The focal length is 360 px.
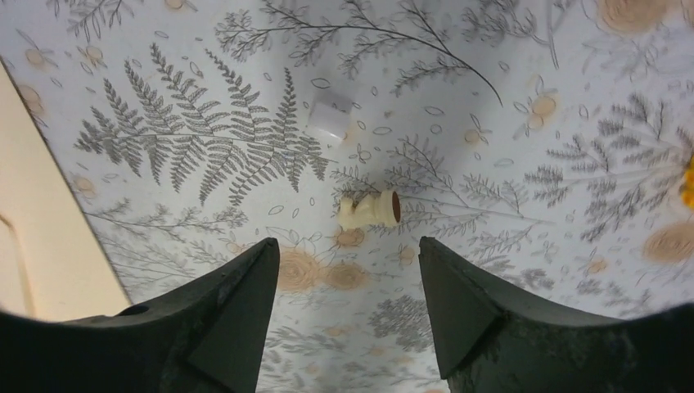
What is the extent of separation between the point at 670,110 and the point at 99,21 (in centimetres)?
31.7

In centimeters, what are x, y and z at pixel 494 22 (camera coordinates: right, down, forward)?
(7.4, -9.1, 17.9)

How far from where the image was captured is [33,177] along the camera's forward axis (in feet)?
0.757

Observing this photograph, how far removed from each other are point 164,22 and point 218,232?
5.38 inches

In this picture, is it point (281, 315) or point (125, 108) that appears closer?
point (125, 108)

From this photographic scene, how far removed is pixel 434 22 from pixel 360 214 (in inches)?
4.62

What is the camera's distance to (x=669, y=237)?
9.81 inches

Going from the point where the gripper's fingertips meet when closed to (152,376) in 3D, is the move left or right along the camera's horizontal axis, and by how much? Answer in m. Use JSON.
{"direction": "left", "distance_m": 0.032}

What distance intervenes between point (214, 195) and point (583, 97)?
23.4 cm

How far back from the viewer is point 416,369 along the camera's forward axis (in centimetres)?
34.0

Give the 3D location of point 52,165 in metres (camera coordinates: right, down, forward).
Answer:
(-0.193, -0.022, 0.226)

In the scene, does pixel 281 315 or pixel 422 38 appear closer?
pixel 422 38

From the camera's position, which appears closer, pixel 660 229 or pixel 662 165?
pixel 662 165

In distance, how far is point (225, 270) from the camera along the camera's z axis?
104 millimetres

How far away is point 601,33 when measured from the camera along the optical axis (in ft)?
0.593

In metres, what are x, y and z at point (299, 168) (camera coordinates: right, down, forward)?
(-0.032, -0.021, 0.226)

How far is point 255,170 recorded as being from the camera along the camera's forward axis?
8.94 inches

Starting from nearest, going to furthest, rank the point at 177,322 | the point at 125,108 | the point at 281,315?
the point at 177,322 → the point at 125,108 → the point at 281,315

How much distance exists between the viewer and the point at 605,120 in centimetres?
20.5

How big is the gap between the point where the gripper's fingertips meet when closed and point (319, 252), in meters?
0.118

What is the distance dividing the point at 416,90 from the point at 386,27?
0.122 feet

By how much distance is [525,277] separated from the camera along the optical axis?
0.895ft

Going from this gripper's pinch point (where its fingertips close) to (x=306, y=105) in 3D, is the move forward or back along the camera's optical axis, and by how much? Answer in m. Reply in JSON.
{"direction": "forward", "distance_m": 0.054}

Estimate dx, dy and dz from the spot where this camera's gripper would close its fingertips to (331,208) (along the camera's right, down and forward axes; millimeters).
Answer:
(-12, -13, 92)

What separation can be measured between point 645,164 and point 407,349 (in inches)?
9.11

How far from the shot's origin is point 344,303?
0.292m

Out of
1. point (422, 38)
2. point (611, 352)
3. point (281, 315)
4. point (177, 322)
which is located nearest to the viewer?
point (611, 352)
